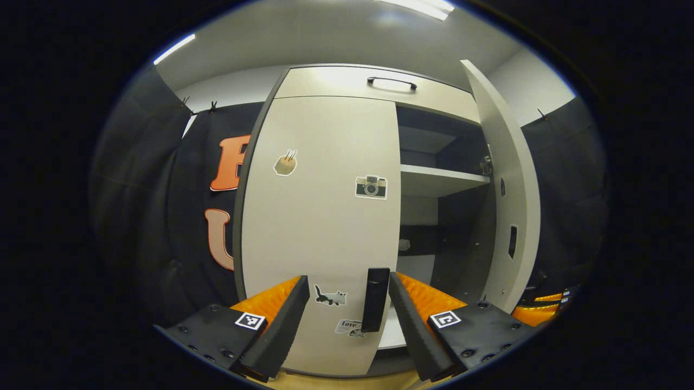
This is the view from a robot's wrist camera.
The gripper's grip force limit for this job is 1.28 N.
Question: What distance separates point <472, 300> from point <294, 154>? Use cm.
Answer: 54.4

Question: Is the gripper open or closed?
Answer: The gripper is open, with a gap between its two fingers.

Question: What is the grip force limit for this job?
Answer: The grip force limit for this job is 1.28 N.

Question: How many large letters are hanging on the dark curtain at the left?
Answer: Two letters

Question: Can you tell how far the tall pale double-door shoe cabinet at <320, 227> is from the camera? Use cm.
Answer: 24.1

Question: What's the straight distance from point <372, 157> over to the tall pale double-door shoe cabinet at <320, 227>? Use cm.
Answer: 14.4

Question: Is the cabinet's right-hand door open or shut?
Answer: Open

